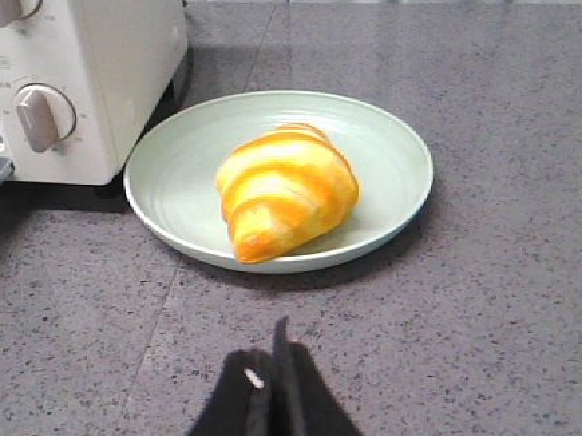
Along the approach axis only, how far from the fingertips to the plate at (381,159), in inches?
13.2

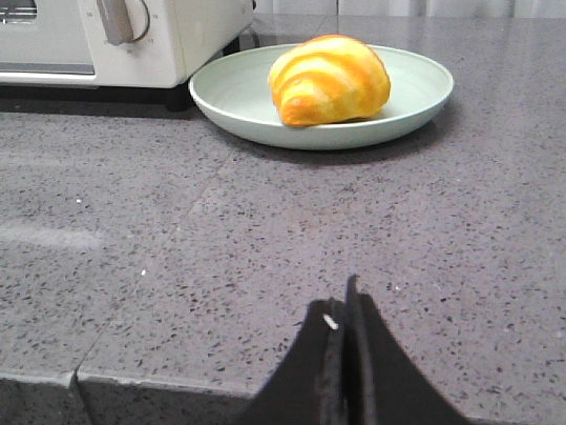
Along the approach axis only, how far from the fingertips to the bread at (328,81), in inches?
8.6

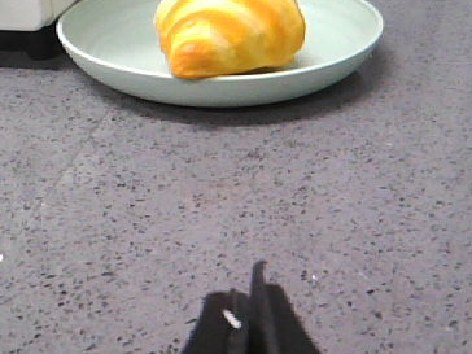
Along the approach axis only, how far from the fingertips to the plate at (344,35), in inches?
12.3

